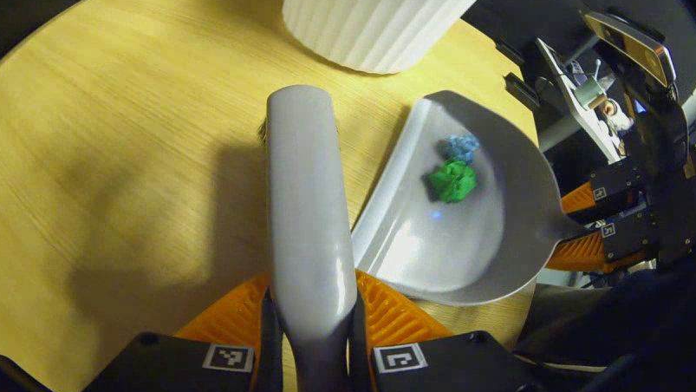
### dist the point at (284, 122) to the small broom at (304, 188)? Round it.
0.04 m.

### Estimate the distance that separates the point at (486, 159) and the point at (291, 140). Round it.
0.25 m.

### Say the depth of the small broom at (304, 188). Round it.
0.11 m.

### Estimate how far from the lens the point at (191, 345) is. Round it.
0.07 m.

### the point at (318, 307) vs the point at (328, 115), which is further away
The point at (328, 115).

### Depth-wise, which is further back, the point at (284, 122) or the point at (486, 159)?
The point at (486, 159).

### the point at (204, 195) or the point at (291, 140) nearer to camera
The point at (291, 140).

